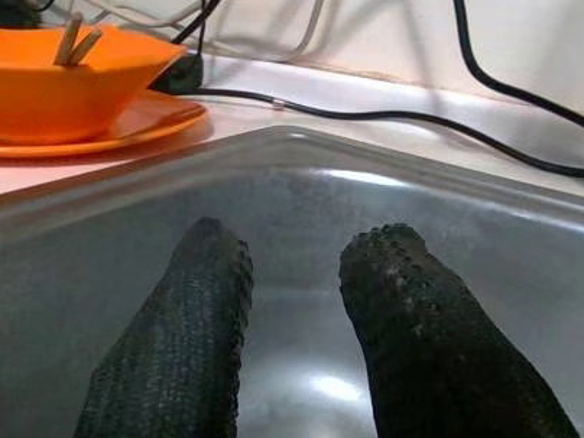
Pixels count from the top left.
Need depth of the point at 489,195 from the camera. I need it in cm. 34.9 cm.
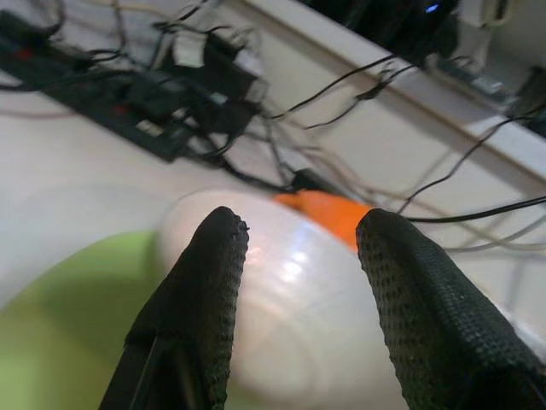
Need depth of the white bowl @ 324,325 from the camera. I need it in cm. 22.0 cm.
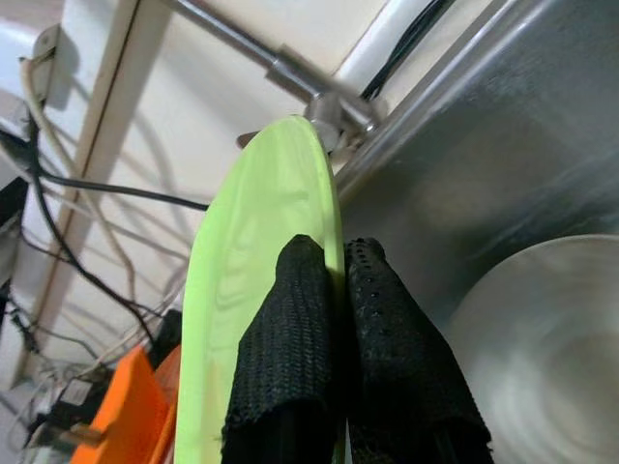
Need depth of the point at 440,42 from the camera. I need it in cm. 28.0 cm.
